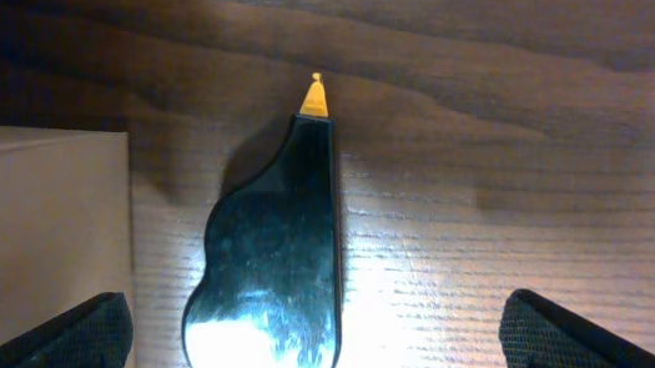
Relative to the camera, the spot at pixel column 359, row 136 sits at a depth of 12.0 centimetres.
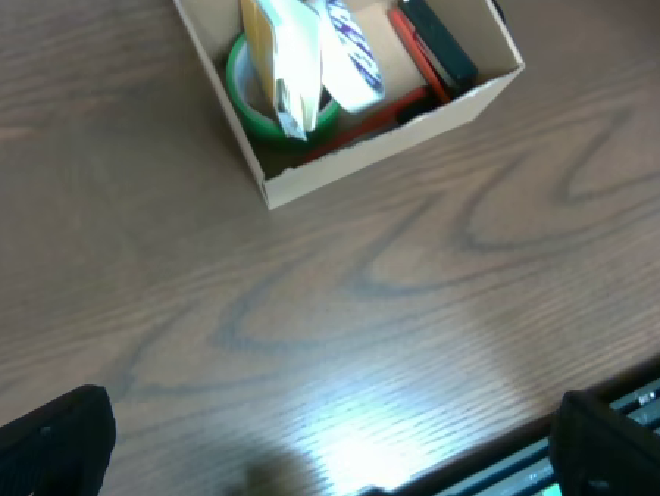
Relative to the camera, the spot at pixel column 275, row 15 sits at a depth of 29.2 centimetres.
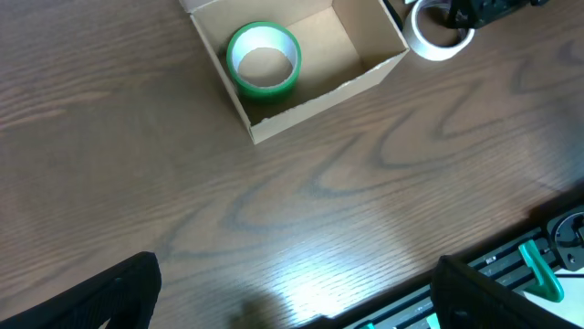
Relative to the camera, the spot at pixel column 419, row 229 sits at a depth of 39.1 centimetres.
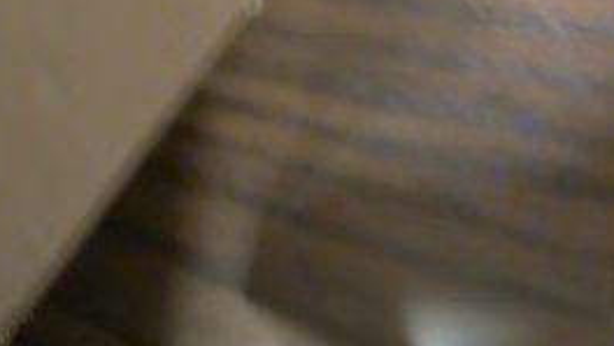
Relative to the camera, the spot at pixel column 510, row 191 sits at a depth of 11.1 centimetres.
